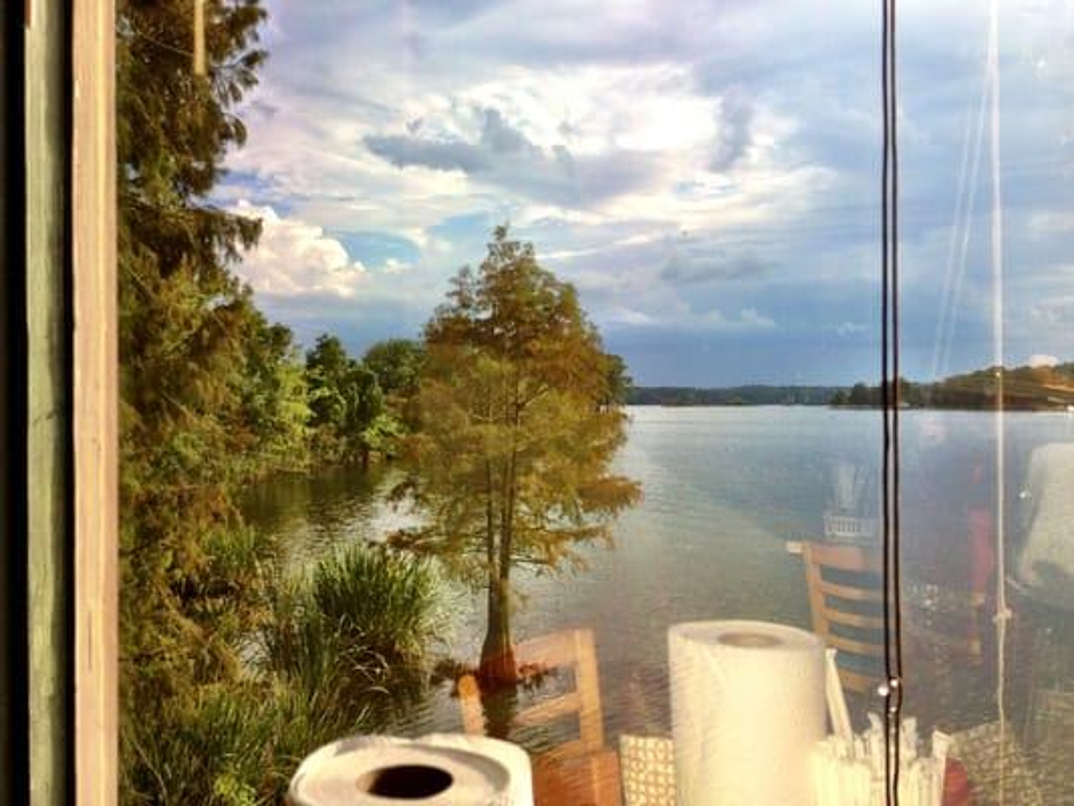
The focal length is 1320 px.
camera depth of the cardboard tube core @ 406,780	60 centimeters
